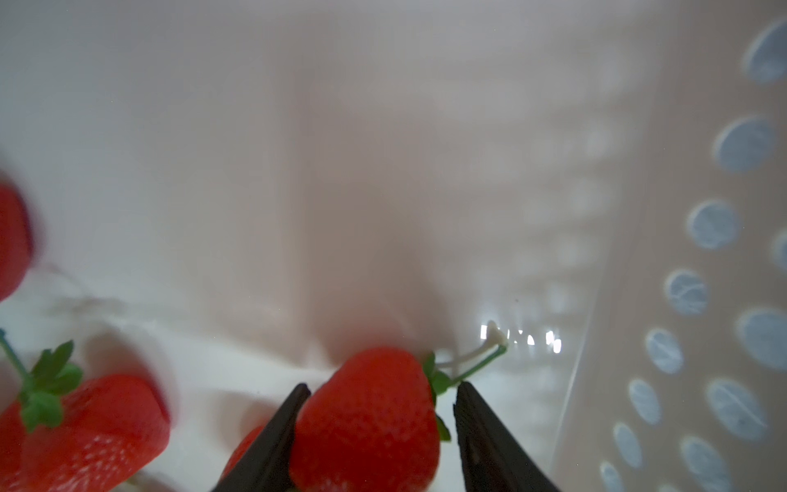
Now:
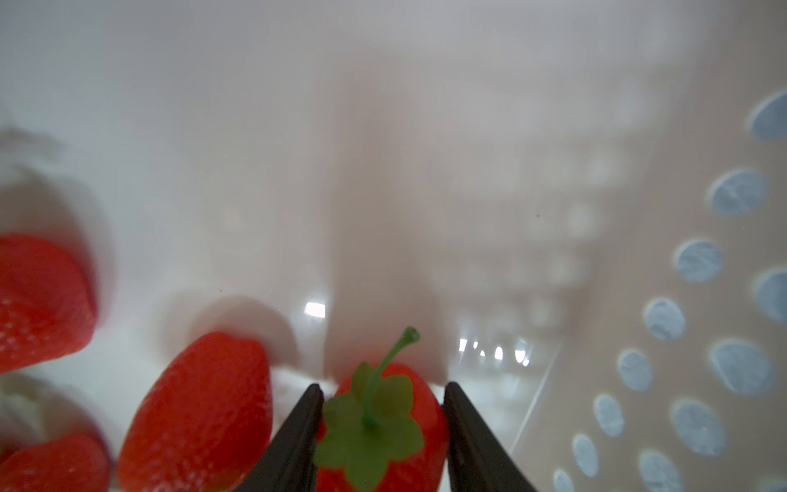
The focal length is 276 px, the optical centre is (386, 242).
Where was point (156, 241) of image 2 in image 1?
[203, 361]
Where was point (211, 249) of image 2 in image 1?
[245, 362]
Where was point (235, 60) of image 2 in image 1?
[237, 223]
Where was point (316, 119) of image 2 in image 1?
[308, 255]
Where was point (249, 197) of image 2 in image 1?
[267, 320]
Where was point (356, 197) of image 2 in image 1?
[353, 307]
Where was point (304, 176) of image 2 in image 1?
[307, 298]
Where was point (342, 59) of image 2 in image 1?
[320, 207]
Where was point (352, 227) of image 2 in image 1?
[355, 330]
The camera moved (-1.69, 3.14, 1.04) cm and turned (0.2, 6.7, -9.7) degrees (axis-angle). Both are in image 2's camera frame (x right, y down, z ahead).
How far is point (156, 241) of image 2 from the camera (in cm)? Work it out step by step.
In image 1: (203, 361)
Lens distortion: small
Without the rotation = (203, 361) rotated by (-0.2, -6.7, 9.7) degrees = (132, 335)
Shift in y = 335 − 241 = 94 px
Pixels from centre = 335 − 242 = 93 px
Depth = (focal length × move down − pixels from centre × move ahead) / shift = (276 × 3.14 − 93 × 1.04) / 94 = (866.64 − 96.72) / 94 = 769.92 / 94 = 8.2 cm
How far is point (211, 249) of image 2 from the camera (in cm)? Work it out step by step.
In image 1: (245, 362)
Lens distortion: small
Without the rotation = (245, 362) rotated by (-0.2, -6.7, 9.7) degrees = (181, 342)
Shift in y = 342 − 249 = 93 px
Pixels from centre = 342 − 242 = 100 px
Depth = (focal length × move down − pixels from centre × move ahead) / shift = (276 × 3.14 − 100 × 1.04) / 93 = (866.64 − 104) / 93 = 762.64 / 93 = 8.2 cm
